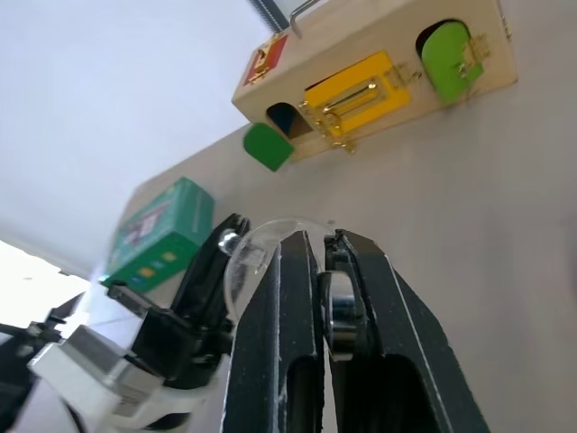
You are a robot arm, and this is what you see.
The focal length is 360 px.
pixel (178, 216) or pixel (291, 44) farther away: pixel (178, 216)
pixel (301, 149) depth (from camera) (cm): 50.8
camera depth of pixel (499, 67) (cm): 34.9
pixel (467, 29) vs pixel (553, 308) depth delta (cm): 8.8
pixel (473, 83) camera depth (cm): 36.7
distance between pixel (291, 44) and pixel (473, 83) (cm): 21.4
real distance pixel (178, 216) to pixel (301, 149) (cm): 20.9
